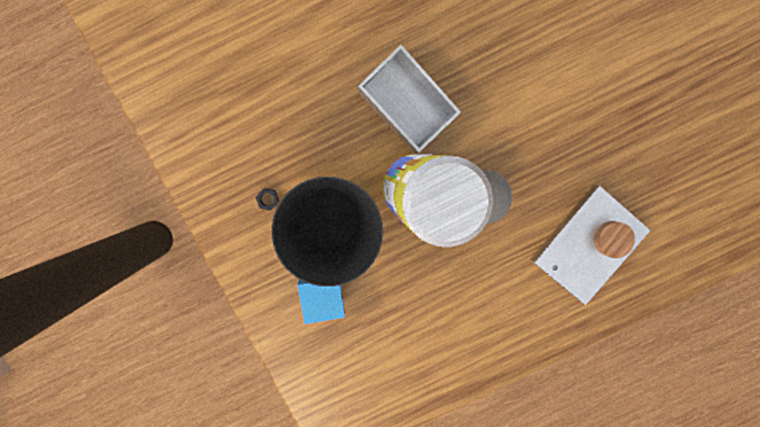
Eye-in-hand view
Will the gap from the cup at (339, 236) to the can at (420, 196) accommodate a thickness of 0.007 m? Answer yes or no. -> Yes.
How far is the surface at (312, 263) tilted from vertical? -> About 10°.
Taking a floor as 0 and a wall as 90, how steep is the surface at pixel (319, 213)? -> About 0°.
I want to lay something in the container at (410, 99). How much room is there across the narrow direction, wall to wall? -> About 0.039 m.
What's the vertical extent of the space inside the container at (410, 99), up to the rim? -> About 0.027 m.
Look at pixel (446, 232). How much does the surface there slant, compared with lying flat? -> About 0°.
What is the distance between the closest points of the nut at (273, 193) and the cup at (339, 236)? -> About 0.016 m.
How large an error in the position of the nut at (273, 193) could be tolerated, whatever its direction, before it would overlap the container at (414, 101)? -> About 0.101 m.
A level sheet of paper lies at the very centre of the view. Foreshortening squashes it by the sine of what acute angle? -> About 82°.
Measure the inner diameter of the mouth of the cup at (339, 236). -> About 0.073 m.
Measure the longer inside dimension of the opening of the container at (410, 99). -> About 0.062 m.
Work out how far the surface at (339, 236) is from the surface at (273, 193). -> About 0.062 m.
